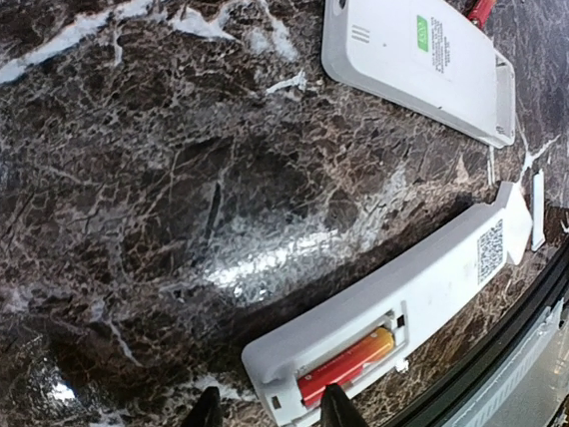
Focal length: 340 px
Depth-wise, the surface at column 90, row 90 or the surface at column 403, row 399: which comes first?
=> The surface at column 90, row 90
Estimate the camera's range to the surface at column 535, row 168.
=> 221 mm
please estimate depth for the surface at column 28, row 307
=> 78 mm
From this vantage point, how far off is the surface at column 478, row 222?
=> 146 mm
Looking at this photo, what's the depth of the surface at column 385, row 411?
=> 163 mm
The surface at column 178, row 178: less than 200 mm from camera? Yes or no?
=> Yes
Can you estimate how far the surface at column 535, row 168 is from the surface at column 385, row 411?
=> 212 mm
